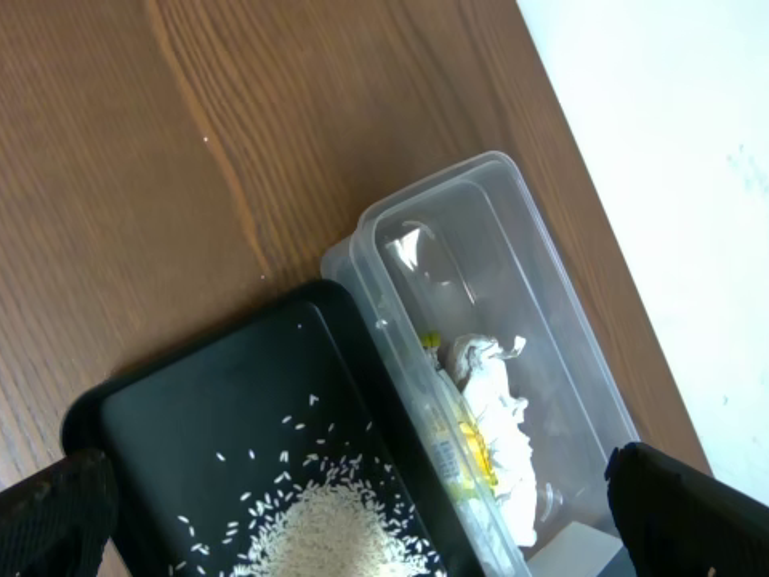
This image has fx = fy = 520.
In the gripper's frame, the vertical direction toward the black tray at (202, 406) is down.
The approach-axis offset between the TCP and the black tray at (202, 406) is 7.8 inches.
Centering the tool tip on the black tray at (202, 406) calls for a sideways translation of 4.0 inches to the left.
